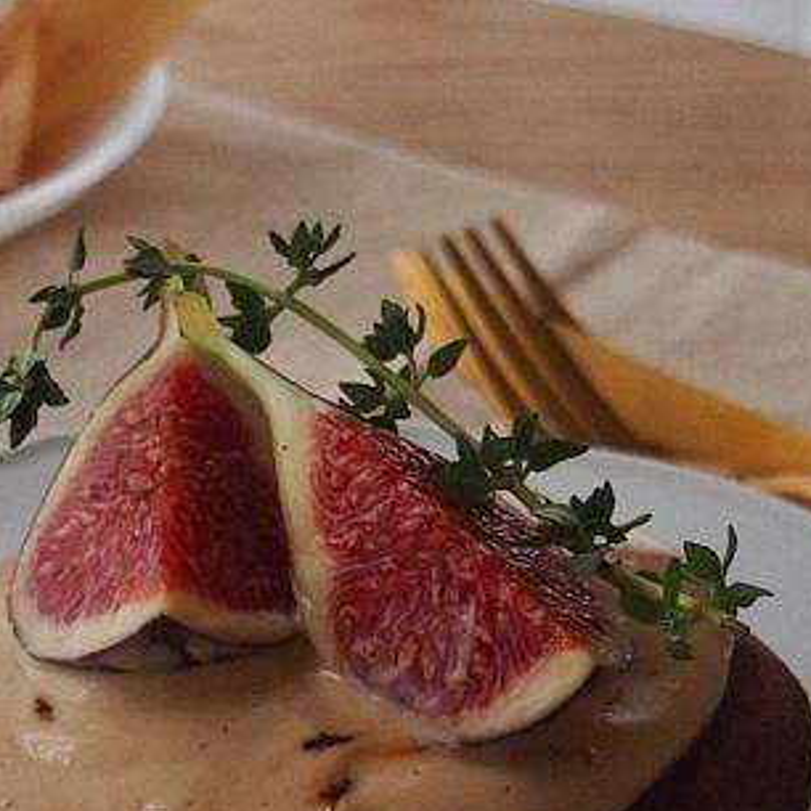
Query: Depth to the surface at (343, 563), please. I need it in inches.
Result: 22.5
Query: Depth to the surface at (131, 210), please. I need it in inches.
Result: 32.5
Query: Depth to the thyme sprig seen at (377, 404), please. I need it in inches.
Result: 23.4
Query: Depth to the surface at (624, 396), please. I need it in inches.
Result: 29.2
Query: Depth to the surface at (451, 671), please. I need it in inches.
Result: 21.8
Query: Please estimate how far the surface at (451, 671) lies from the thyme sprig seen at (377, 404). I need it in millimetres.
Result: 54
